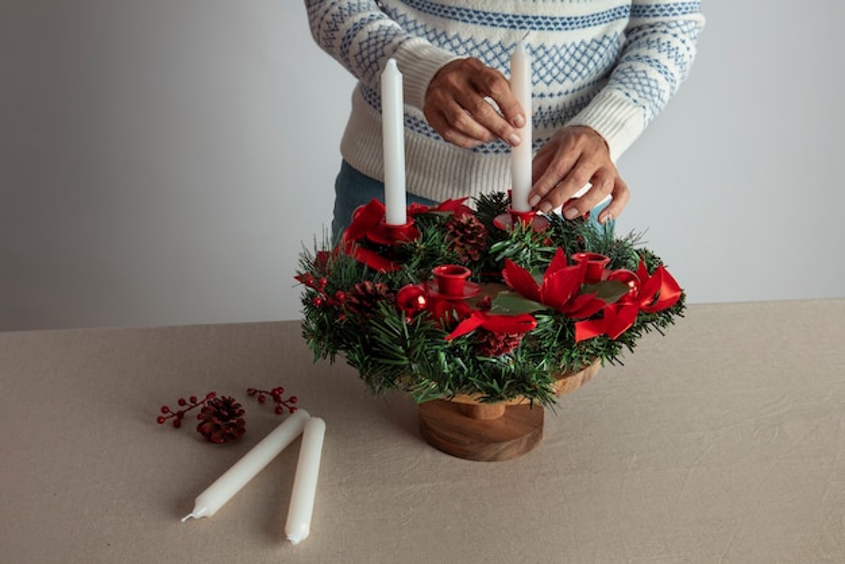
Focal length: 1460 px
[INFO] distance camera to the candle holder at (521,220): 1.5 meters
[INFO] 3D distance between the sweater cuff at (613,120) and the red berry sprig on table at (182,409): 0.6 meters
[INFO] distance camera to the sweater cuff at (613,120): 1.7 meters
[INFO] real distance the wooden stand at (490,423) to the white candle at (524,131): 0.3 meters
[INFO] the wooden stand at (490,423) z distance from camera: 1.5 meters
